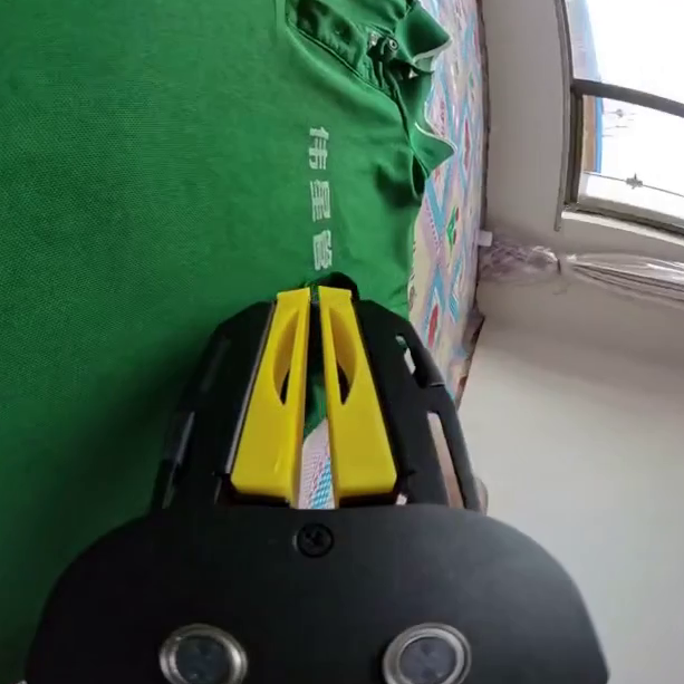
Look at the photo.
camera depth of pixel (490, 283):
6.0 feet.
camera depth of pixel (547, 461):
3.7 feet.
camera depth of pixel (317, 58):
0.5 feet.
